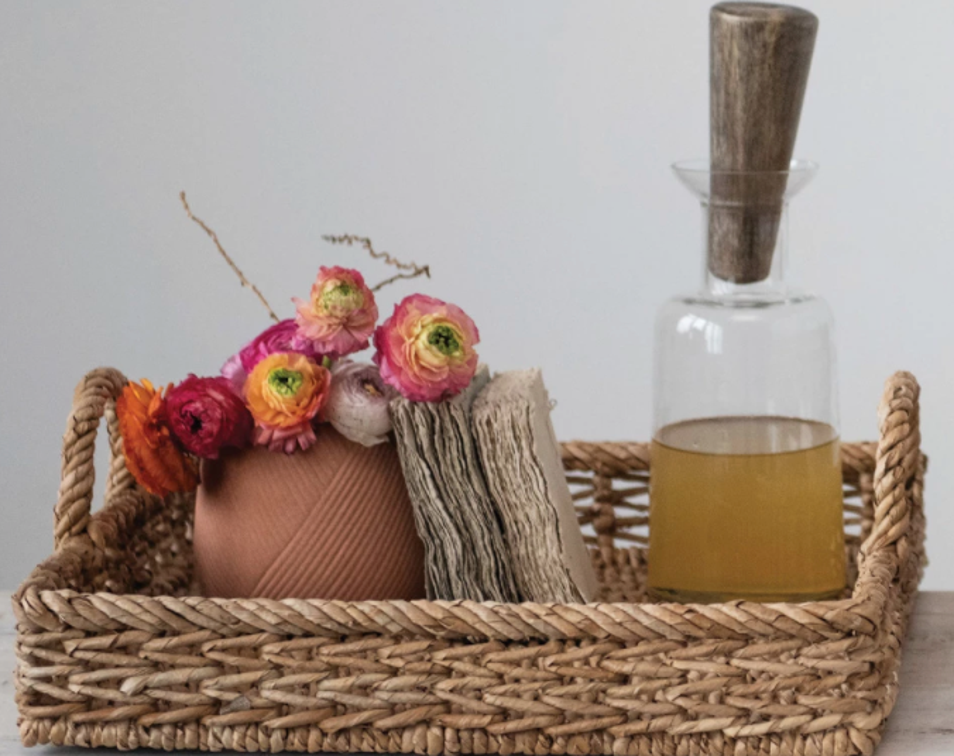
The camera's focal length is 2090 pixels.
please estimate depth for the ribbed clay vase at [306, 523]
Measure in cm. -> 99.7 cm.
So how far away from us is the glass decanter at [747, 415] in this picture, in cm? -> 104.4 cm.
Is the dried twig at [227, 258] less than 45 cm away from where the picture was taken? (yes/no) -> no
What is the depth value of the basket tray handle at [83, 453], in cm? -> It's roughly 99.6 cm from the lens.
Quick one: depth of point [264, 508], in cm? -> Somewhere near 99.9 cm.
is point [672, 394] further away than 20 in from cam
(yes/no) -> yes
